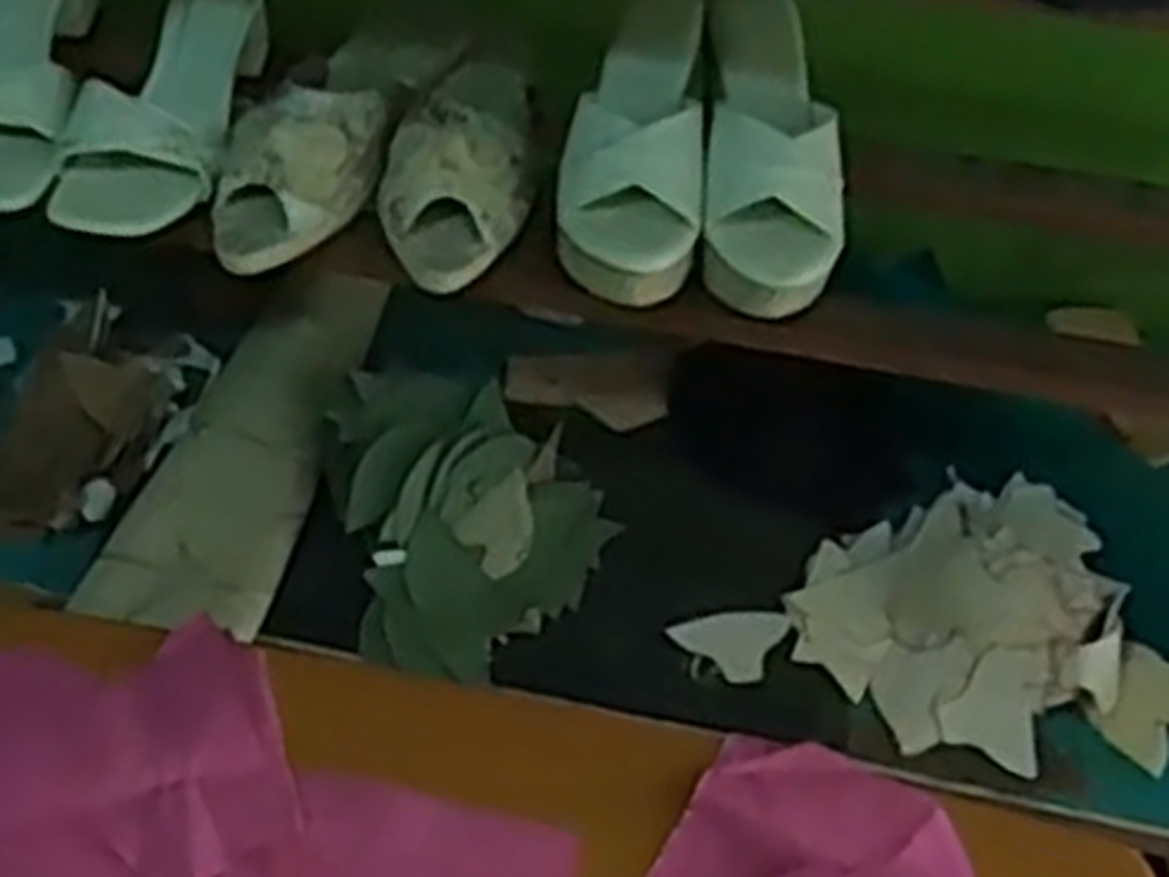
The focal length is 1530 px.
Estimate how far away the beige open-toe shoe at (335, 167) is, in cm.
95.4
